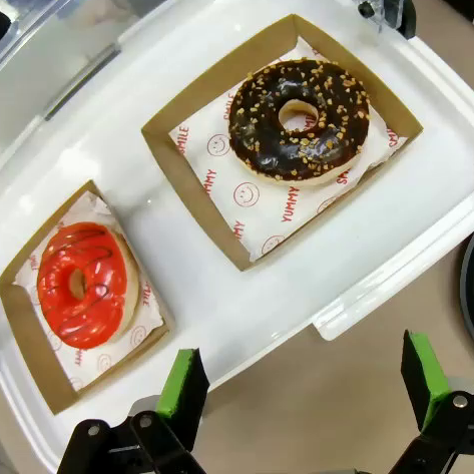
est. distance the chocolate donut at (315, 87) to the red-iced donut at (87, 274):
19.7 cm
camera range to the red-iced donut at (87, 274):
23.0 cm
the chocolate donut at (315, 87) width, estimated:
8.8 cm
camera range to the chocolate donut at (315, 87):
21.7 cm
